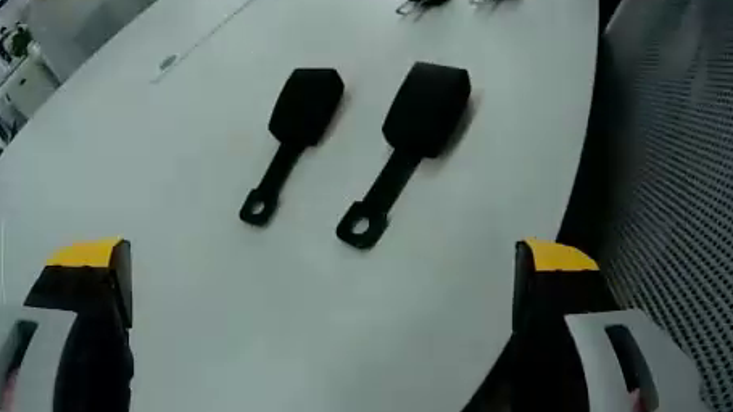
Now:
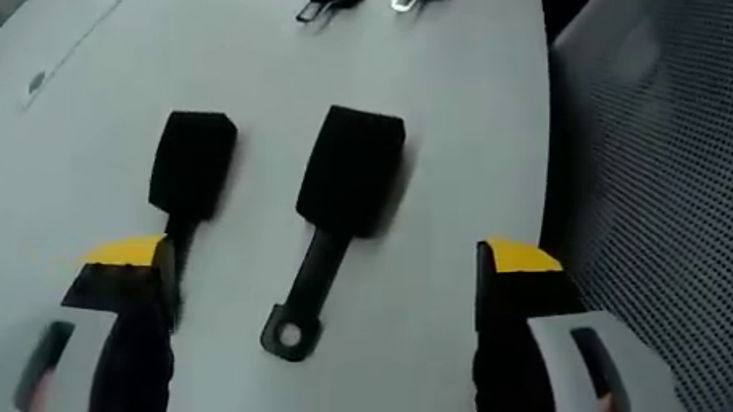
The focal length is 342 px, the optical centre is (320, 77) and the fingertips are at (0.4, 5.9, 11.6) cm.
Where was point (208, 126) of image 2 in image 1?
[321, 78]
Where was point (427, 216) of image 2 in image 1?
[485, 150]
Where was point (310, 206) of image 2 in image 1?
[392, 132]
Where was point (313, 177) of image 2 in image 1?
[396, 111]
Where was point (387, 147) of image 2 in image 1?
[456, 91]
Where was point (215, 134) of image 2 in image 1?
[326, 84]
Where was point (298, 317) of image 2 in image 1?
[370, 213]
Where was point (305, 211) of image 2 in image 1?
[388, 135]
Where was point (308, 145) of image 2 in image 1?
[395, 88]
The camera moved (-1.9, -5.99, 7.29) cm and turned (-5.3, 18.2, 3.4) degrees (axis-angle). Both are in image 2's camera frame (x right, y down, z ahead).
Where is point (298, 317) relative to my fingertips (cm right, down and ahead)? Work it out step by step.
In image 1: (370, 213)
Lens distortion: too large to triangulate
Estimated depth ≈ 15.3 cm
Right of the camera ≈ -1.2 cm
Down from the camera ≈ 13.2 cm
From the fingertips = (right, down, depth) − fingertips = (-1.2, 13.2, 15.3) − (0.4, 5.9, 11.6) = (-1.6, 7.3, 3.7) cm
Between the fingers? no
